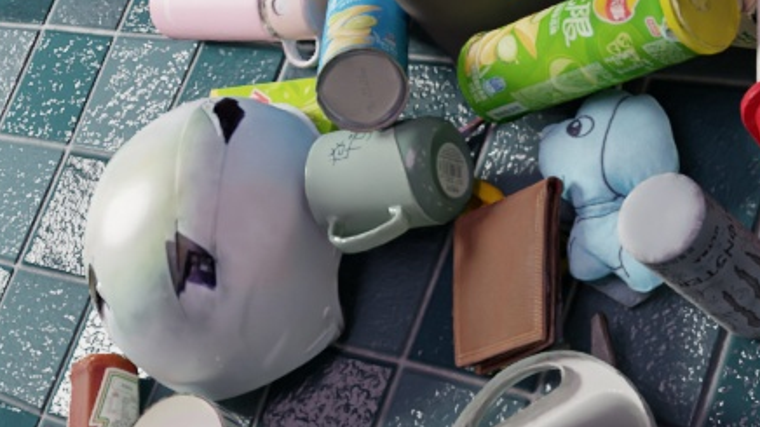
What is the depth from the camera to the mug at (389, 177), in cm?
119.3
